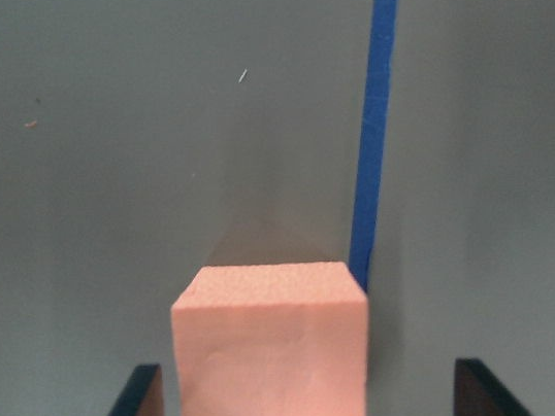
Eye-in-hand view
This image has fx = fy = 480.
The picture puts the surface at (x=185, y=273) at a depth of 0.20 m.
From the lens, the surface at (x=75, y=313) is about 0.20 m away.
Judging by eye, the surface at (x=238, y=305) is 0.14 m from the camera.
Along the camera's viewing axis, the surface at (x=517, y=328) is 0.20 m out.
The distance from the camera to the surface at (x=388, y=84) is 0.20 m.
